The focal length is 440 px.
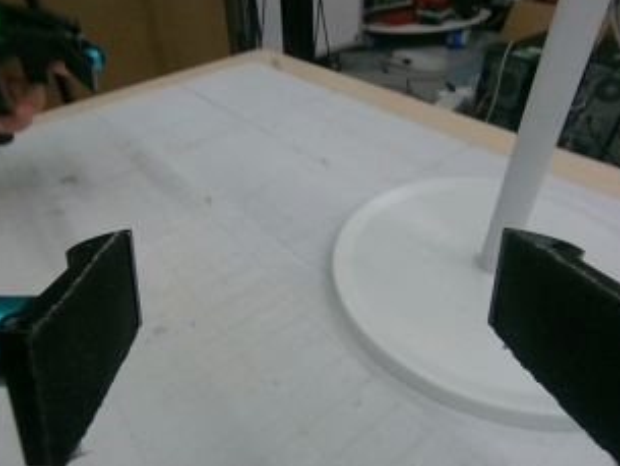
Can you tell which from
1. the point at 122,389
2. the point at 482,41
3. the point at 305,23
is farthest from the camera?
the point at 482,41

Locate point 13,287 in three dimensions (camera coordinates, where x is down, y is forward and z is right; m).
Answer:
(0.040, 0.299, -0.215)

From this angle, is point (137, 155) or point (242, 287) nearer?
point (242, 287)

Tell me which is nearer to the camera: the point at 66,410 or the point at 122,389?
the point at 66,410

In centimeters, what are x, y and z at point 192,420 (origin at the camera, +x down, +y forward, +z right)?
(9.6, 22.2, -6.1)

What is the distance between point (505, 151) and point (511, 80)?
50.54 inches

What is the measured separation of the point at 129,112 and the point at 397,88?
1914 millimetres

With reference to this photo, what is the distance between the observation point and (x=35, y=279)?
30.6 cm

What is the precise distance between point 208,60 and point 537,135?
1965 mm

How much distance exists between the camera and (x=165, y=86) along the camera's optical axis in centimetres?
67.0

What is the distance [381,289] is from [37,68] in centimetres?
30.9

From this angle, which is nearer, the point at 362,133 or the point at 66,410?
the point at 66,410

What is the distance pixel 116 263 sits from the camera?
0.287 feet

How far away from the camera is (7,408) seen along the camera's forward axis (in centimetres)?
22.5

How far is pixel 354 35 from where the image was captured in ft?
8.29

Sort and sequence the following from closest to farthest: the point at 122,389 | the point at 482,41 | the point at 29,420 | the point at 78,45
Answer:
the point at 29,420
the point at 122,389
the point at 78,45
the point at 482,41

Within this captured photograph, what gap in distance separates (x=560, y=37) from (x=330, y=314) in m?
0.18

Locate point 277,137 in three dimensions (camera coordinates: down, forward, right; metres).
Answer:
(-0.103, 0.475, -0.036)

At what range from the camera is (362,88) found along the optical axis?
0.61 m

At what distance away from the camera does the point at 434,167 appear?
16.29 inches

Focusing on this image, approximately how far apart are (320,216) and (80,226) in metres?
0.20

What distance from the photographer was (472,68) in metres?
2.40

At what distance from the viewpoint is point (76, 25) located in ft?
1.07
